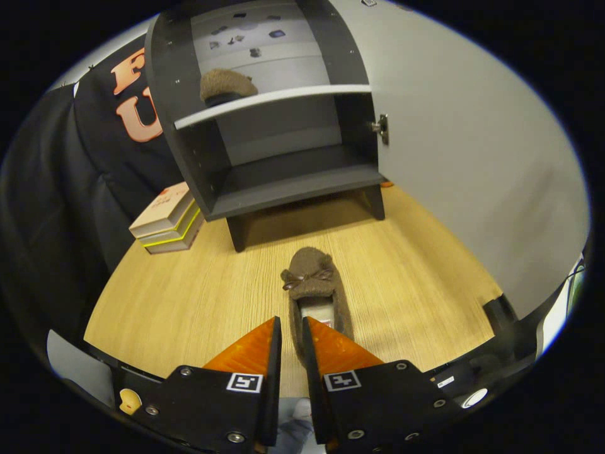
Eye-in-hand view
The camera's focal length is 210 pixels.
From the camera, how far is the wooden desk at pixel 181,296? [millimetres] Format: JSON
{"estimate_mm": 343}
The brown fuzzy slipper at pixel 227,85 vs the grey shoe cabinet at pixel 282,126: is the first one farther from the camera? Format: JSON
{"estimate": false}
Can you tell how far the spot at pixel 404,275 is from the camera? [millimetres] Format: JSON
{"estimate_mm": 301}
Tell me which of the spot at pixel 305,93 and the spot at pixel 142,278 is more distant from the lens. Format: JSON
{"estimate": "spot at pixel 142,278"}
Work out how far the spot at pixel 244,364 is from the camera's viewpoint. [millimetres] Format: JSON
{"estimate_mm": 78}
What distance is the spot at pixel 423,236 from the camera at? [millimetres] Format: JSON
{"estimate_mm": 364}
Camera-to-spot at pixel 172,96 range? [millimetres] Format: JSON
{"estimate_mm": 220}
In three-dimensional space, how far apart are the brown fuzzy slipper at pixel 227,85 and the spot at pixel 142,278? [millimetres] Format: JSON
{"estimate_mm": 536}
